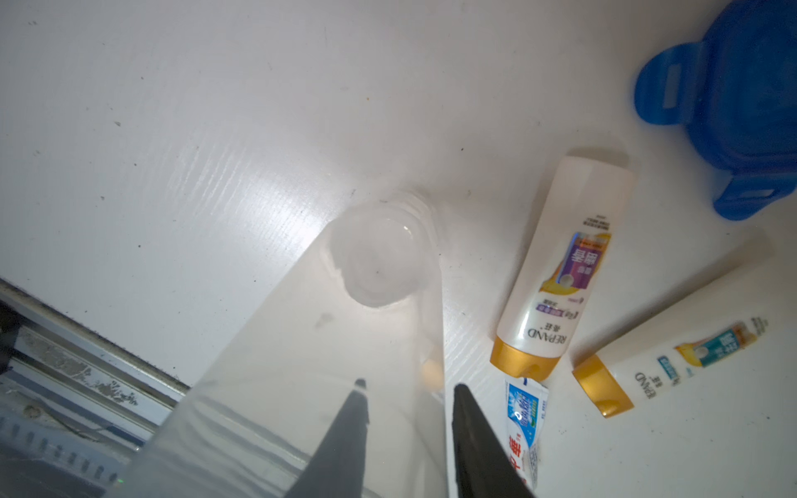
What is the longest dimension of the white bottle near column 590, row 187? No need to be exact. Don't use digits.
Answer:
one hundred seventeen millimetres
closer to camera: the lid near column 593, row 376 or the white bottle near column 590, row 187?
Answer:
the white bottle
